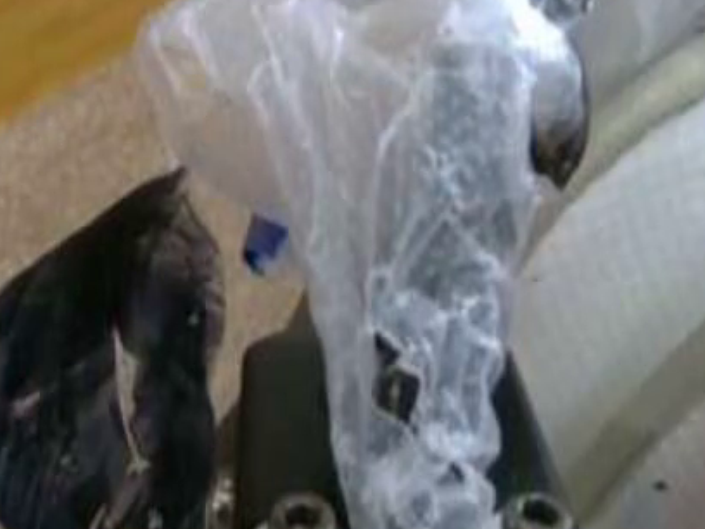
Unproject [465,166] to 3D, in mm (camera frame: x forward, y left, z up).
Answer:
(99, -13, 8)

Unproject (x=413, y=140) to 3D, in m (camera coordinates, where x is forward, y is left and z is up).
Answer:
(0.102, -0.007, 0.011)

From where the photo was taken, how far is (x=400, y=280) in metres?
0.101

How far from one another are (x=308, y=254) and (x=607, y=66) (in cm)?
7.0

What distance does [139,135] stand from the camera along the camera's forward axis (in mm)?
668

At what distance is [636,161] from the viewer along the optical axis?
16.7 cm

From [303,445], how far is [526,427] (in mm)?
28

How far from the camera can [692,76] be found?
163 mm

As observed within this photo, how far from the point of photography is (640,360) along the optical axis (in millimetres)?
174

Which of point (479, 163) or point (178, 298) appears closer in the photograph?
point (479, 163)

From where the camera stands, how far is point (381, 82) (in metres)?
0.114

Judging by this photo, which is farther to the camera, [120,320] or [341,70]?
[120,320]

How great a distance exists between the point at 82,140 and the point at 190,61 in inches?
21.35

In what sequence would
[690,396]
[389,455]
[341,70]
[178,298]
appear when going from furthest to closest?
[690,396] → [178,298] → [341,70] → [389,455]

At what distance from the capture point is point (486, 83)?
10.0cm

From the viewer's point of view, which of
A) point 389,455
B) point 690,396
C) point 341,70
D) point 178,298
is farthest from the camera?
point 690,396

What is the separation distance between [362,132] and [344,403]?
0.093 feet

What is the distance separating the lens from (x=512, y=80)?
100 mm

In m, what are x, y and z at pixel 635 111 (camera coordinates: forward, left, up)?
(0.164, -0.052, 0.021)

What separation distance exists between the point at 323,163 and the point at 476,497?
41mm

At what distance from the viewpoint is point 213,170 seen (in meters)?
0.139

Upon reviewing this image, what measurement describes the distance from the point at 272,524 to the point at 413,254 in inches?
1.13

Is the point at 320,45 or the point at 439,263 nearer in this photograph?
the point at 439,263
